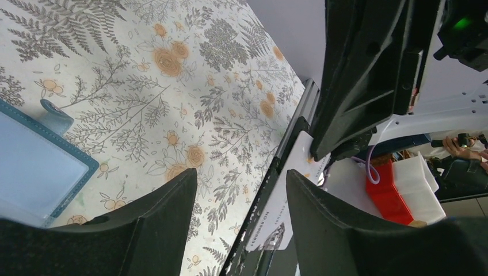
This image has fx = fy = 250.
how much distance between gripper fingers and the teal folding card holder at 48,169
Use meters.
0.167 meters
